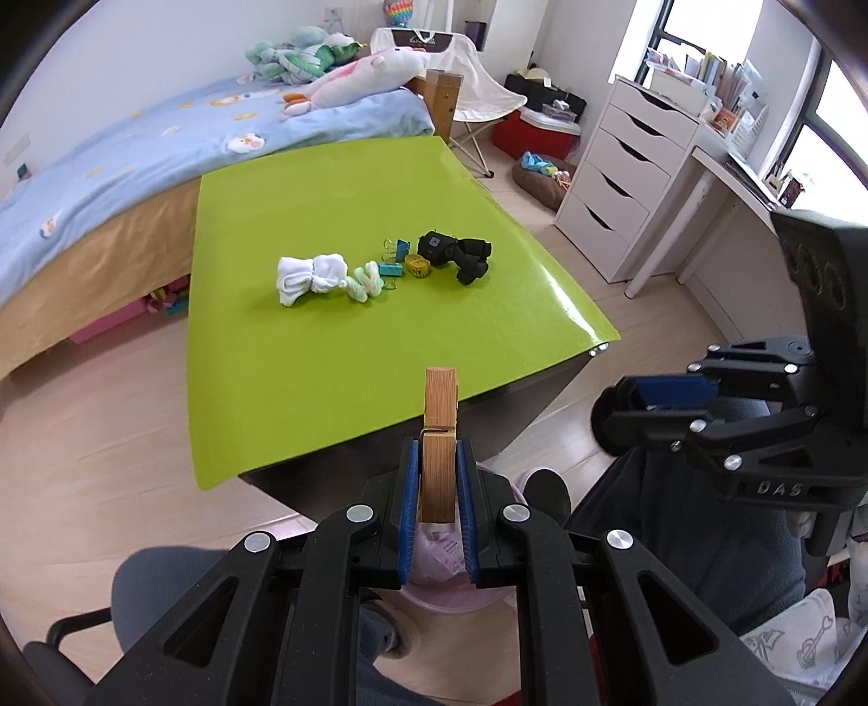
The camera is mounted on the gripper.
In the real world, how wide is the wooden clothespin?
13 mm
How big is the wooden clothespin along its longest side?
59 mm
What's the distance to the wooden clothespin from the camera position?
129 mm
